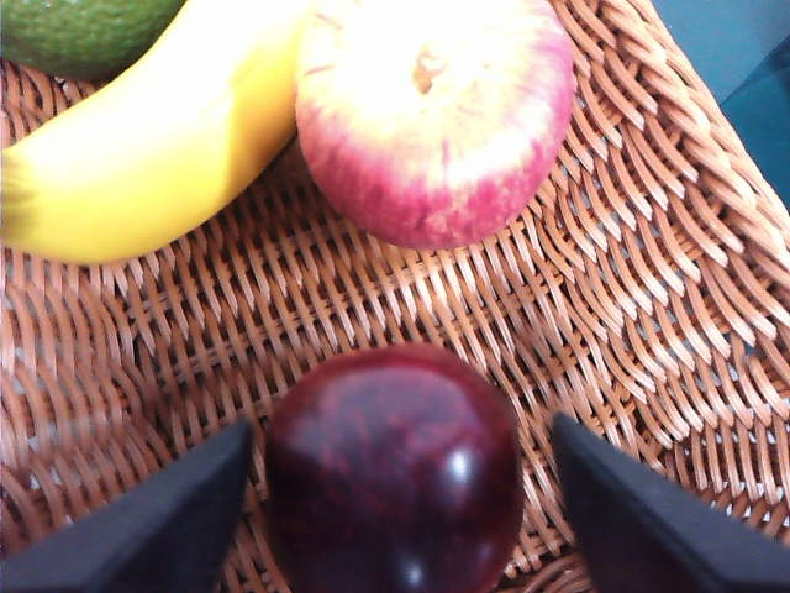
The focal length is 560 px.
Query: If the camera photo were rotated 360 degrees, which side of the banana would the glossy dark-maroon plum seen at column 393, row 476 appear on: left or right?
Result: right
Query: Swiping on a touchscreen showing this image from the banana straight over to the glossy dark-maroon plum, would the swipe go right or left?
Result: right
